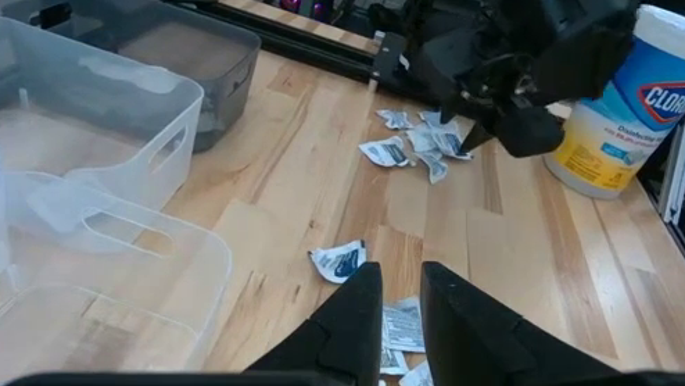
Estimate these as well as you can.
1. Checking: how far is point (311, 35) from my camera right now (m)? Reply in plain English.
Close to 0.70 m.
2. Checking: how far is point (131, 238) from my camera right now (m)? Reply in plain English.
Close to 0.34 m.
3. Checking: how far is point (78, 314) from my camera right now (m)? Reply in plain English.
Close to 0.28 m.
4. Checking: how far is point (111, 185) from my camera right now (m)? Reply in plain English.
Close to 0.28 m.
